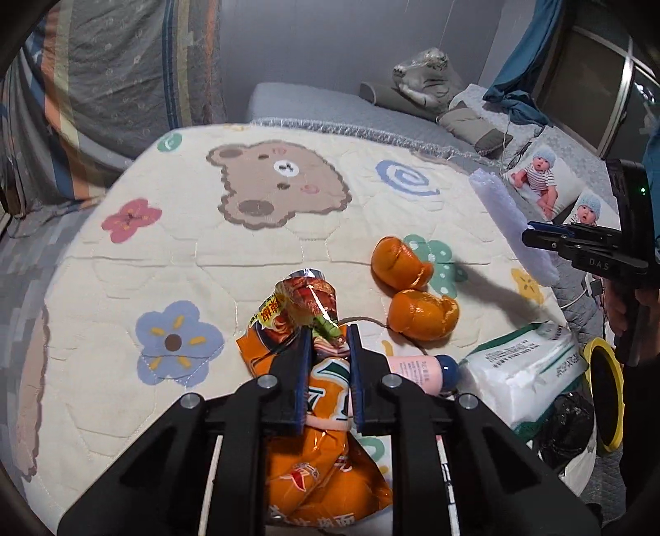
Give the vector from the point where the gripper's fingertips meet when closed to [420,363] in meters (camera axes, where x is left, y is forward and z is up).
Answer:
(-0.068, 0.042, -0.037)

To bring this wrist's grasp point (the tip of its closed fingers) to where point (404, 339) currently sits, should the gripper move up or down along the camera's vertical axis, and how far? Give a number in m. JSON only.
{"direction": "down", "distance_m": 0.029}

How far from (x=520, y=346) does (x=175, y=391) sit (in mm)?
288

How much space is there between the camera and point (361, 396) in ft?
0.238

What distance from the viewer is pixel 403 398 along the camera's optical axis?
0.067m

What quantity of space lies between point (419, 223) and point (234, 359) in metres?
0.283

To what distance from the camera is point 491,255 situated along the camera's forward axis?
1.033ft

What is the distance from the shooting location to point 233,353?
0.174 m

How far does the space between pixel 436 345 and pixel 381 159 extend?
1.171 ft

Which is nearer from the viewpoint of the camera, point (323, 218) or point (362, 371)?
point (362, 371)

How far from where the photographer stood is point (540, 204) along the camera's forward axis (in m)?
0.933

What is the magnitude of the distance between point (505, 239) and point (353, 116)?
40.89 inches

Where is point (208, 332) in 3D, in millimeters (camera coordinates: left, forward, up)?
(96, 180, -51)

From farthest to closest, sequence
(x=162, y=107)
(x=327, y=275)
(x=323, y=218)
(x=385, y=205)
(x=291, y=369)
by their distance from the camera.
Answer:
(x=162, y=107), (x=385, y=205), (x=323, y=218), (x=327, y=275), (x=291, y=369)

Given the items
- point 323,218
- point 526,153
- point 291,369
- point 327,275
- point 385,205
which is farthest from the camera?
point 526,153

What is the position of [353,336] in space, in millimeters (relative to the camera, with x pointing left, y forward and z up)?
(-10, 110, -31)

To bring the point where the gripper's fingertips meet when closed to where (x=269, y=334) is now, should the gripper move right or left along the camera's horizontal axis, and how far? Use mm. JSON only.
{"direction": "left", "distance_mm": 35}

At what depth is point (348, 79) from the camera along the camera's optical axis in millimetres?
1530

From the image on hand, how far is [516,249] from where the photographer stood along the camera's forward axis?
0.217 meters

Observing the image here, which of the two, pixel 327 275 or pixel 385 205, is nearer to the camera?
pixel 327 275

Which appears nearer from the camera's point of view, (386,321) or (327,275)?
(386,321)

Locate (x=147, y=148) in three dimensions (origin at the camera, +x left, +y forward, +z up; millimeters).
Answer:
(1023, 1025, 669)

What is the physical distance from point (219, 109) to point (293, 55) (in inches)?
27.42

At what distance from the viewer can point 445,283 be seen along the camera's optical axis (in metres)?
0.268

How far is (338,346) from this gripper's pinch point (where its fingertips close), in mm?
25

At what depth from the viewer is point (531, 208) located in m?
0.931

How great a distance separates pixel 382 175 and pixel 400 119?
4.099 ft
